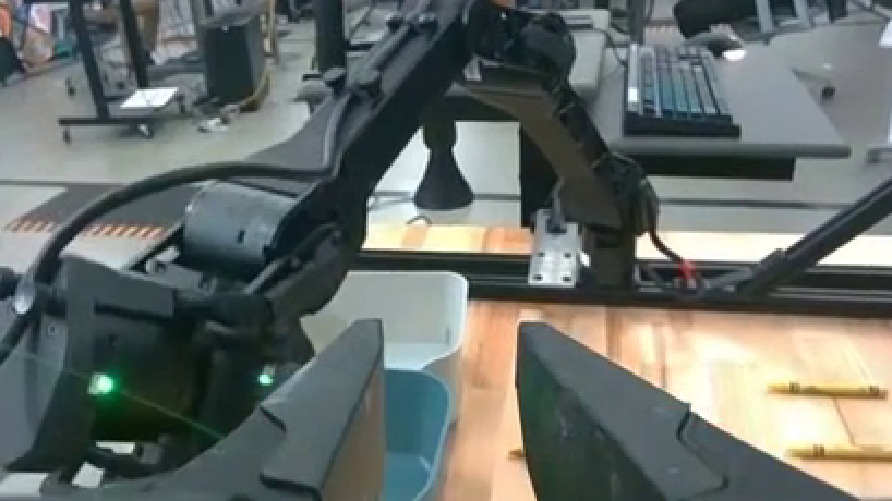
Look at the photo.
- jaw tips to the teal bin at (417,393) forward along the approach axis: 37.0 cm
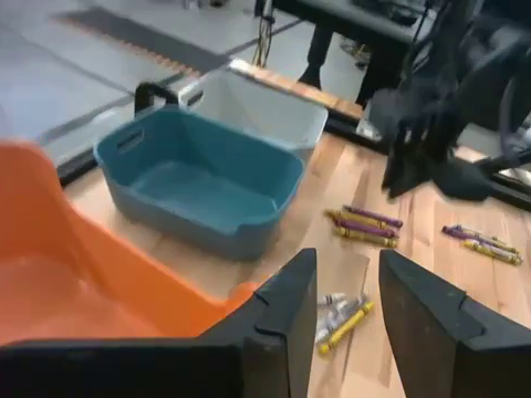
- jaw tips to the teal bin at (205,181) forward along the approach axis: 35.9 cm
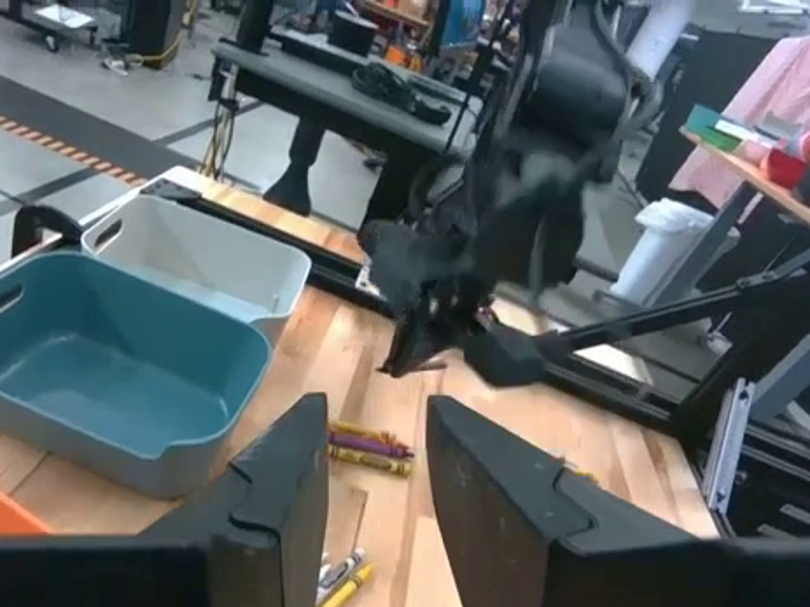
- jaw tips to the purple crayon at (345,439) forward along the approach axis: 33.7 cm
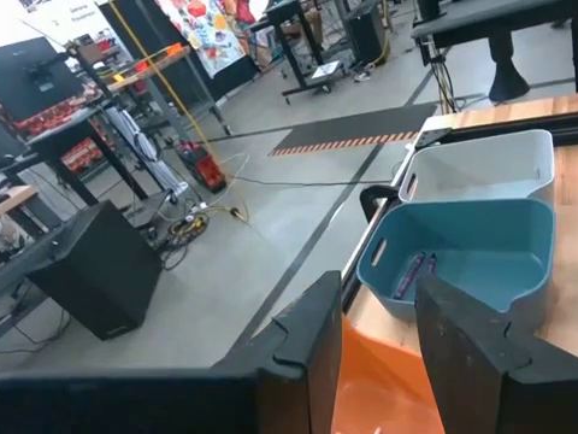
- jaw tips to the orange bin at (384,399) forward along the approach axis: 21.4 cm
